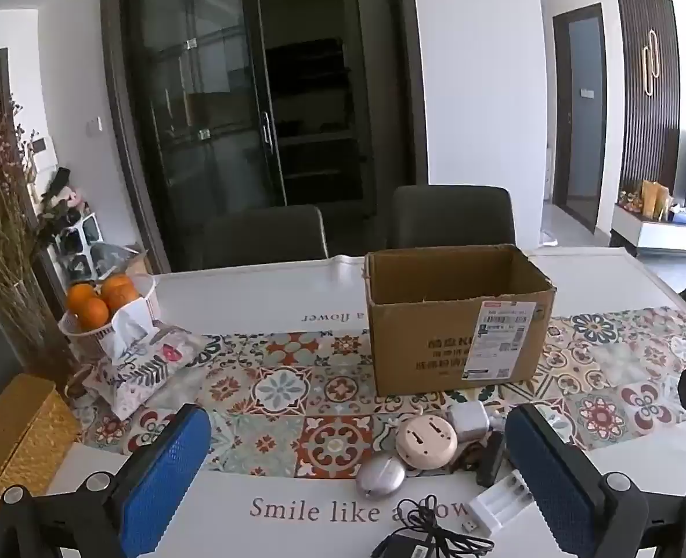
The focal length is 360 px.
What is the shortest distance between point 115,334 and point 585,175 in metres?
4.210

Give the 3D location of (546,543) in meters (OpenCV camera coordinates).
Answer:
(0.209, 0.269, 0.246)

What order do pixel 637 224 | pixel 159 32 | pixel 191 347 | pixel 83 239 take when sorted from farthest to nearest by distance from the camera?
pixel 637 224 > pixel 83 239 > pixel 159 32 > pixel 191 347

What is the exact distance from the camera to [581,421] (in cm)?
37.2

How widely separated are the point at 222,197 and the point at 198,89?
616mm

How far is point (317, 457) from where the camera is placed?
399 mm

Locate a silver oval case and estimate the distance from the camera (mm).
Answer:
[379, 478], 334 mm

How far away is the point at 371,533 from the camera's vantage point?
11.84 inches

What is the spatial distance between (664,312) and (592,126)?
11.542 feet

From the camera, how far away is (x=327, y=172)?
9.962 ft

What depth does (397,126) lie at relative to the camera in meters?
1.655

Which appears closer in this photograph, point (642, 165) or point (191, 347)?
point (191, 347)

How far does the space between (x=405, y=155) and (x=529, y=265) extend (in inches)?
54.82

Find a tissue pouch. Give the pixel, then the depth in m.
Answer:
[140, 363], 0.505 m

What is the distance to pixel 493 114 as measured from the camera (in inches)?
55.46

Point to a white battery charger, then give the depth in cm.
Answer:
(497, 501), 30.5 cm

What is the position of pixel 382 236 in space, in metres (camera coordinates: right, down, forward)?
(0.214, -0.236, 1.953)

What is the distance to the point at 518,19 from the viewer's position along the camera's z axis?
1164 millimetres

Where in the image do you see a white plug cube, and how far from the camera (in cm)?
(469, 416), 39.1 cm

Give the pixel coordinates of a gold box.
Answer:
(13, 449)

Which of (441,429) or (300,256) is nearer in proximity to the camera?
(441,429)

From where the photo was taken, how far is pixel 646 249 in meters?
1.949

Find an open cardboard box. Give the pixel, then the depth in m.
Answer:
(457, 317), 0.400 m
